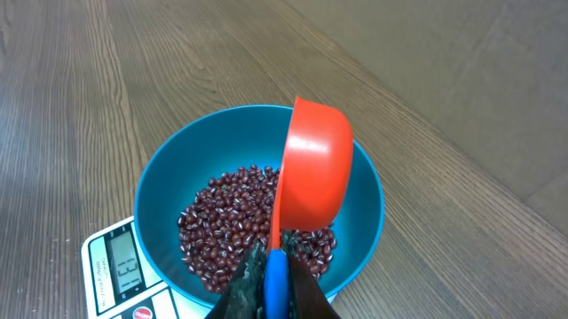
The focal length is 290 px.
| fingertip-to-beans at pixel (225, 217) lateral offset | 5 centimetres to the left |
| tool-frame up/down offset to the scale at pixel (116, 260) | 11 centimetres down |
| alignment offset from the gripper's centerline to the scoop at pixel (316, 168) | 1 centimetre to the right and 2 centimetres up |
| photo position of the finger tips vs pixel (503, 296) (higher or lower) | higher |
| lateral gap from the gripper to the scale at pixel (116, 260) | 14 centimetres to the left |
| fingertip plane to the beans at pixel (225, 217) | 12 centimetres |
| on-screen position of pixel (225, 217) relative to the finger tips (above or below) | above |
